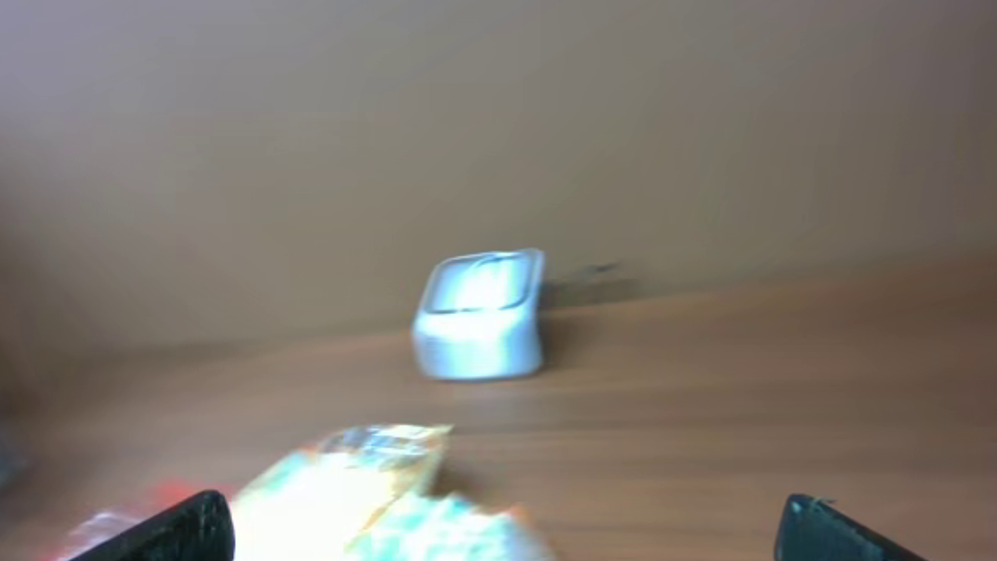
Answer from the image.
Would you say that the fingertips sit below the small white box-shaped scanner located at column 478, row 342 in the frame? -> Yes
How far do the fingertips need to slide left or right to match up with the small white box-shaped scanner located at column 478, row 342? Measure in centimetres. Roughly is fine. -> Left 3 cm
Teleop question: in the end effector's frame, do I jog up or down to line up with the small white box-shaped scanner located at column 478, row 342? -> Down
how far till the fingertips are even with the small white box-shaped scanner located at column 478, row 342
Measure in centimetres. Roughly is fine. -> 41 cm
